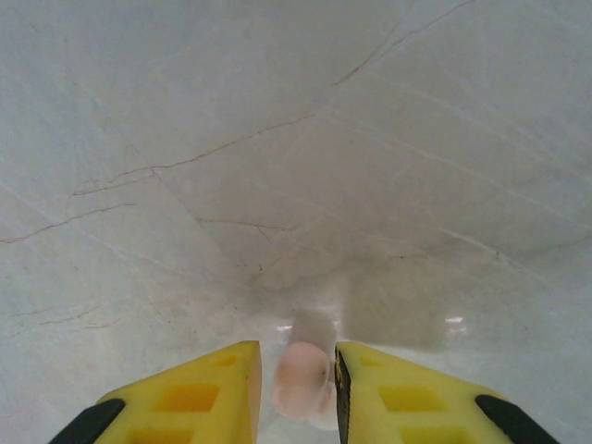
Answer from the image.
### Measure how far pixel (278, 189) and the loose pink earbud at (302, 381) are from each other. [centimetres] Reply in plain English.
Straight-line distance, pixel (278, 189) to the loose pink earbud at (302, 381): 5.1 cm.

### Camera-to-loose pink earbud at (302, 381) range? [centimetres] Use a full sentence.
The range from the camera to the loose pink earbud at (302, 381) is 9.6 cm.

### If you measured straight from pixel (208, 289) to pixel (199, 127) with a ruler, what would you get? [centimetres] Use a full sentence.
A string stretched from pixel (208, 289) to pixel (199, 127) would measure 4.6 cm.

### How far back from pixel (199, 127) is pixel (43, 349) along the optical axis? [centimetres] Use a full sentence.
From the camera, pixel (43, 349) is more distant than pixel (199, 127) by 4.4 cm.

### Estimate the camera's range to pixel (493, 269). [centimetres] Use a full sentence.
Measured from the camera, pixel (493, 269) is 8.5 cm away.

